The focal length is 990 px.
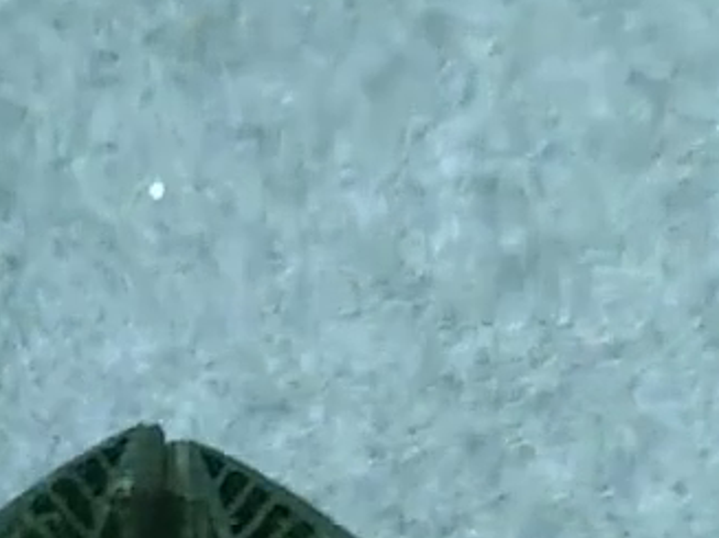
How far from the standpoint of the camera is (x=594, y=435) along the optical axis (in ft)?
0.517

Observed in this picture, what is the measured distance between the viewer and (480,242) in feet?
0.495

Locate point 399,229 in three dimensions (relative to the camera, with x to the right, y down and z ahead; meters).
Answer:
(0.006, -0.006, 0.148)

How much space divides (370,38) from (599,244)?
0.046m

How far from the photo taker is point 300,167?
14.4cm

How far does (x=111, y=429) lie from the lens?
0.470 ft

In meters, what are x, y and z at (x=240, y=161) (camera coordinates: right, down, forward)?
(-0.017, -0.016, 0.142)

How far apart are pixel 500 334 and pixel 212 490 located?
59mm

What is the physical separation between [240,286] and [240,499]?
0.042m

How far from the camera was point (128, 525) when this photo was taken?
0.351 feet

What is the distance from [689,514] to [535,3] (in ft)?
0.271

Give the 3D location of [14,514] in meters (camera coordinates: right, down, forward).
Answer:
(-0.037, 0.026, 0.102)

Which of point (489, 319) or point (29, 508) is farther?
point (489, 319)

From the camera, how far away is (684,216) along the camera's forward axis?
0.513ft

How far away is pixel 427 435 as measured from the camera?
0.152m

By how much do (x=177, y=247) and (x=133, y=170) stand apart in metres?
0.013

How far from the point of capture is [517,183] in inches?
5.94

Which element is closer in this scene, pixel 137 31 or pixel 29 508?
pixel 29 508

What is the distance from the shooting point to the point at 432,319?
151mm

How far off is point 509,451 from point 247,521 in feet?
0.192

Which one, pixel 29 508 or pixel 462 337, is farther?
pixel 462 337
